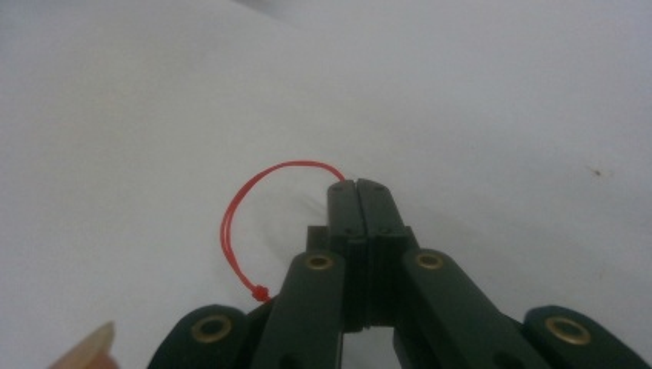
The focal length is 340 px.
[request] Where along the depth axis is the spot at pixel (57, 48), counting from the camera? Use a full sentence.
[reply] From where the picture was taken, the spot at pixel (57, 48) is about 22.6 cm away.
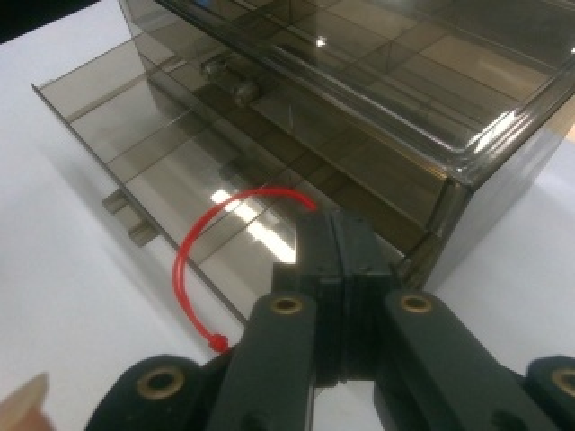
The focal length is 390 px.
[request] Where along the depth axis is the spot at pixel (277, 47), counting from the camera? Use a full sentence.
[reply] From where the picture was taken, the spot at pixel (277, 47) is about 16.2 cm away.
